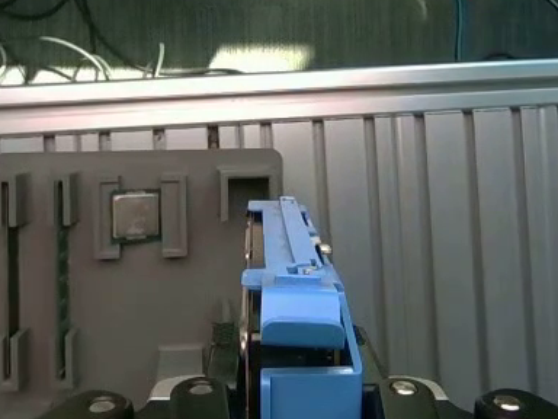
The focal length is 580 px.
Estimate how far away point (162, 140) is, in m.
0.427
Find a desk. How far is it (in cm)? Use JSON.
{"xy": [525, 249], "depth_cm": 45.3}
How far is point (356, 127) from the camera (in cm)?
44.3
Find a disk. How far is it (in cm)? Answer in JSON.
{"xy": [300, 335], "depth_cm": 11.6}
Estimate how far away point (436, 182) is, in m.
0.448
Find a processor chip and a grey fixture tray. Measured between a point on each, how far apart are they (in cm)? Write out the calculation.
Processor chip: pixel (132, 214), depth ~ 40.7 cm
Grey fixture tray: pixel (44, 249), depth ~ 40.6 cm
Difference across the image ~ 6.8 cm
Depth difference = 40.7 - 40.6 = 0.1 cm
Straight-line distance = sqrt(difference across the image**2 + depth difference**2) = sqrt(6.8**2 + 0.1**2) = 6.8 cm
